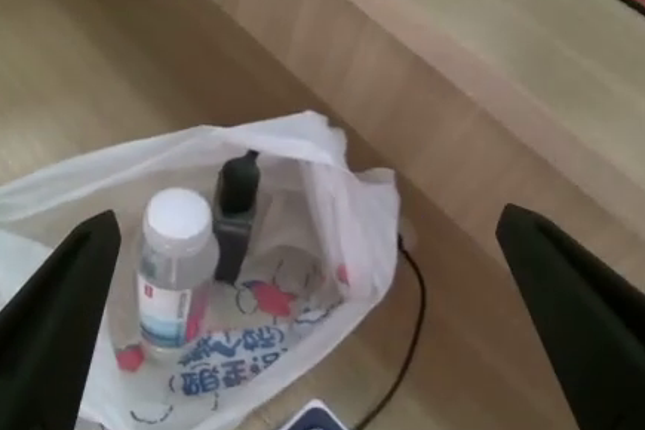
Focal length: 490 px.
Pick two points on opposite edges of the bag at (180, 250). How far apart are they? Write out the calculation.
Actual size ≈ 23.0 cm
Endpoints: (139, 141), (244, 416)
Size in pixels = √((244 - 139)² + (416 - 141)²) = 294 px
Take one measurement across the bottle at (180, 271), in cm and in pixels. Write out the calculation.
Actual size ≈ 4.7 cm
Endpoints: (139, 268), (213, 275)
Size in pixels = √((213 - 139)² + (275 - 268)²) = 74 px
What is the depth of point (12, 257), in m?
0.351
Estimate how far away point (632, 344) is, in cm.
8.0
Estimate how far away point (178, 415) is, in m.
0.347
